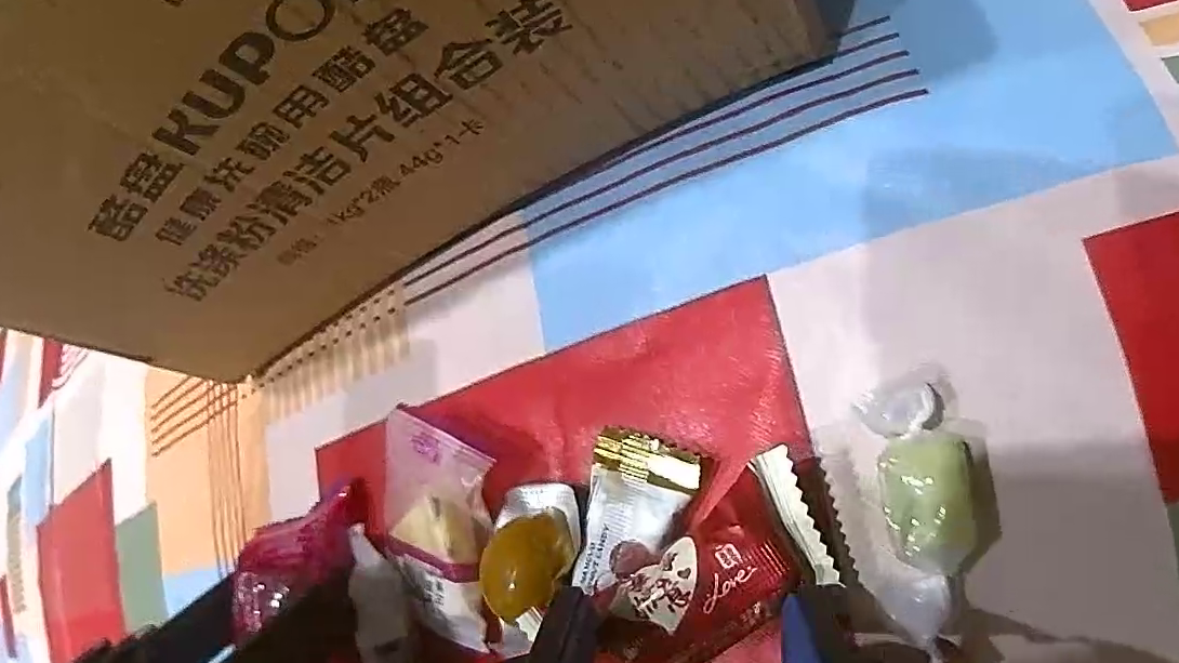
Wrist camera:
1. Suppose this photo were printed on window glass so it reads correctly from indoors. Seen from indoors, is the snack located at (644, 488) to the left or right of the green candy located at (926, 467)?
left
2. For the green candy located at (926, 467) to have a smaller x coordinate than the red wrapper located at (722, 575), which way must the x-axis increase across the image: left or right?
left
